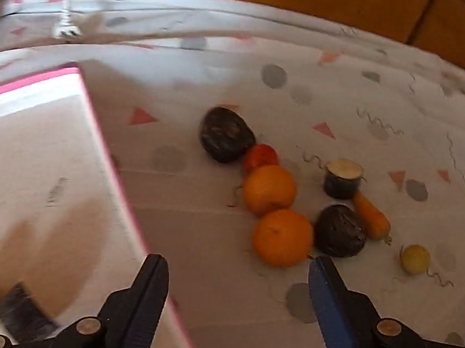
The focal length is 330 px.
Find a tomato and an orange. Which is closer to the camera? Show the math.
Tomato: at (259, 155), depth ≈ 26.6 cm
Orange: at (283, 233), depth ≈ 21.5 cm
Depths: 21.5 < 26.6
Answer: orange
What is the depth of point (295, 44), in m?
0.36
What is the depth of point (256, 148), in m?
0.27
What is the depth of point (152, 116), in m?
0.29
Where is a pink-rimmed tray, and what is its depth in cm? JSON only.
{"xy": [10, 191], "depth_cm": 21.1}
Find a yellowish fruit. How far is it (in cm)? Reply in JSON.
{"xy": [416, 257], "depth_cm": 24.2}
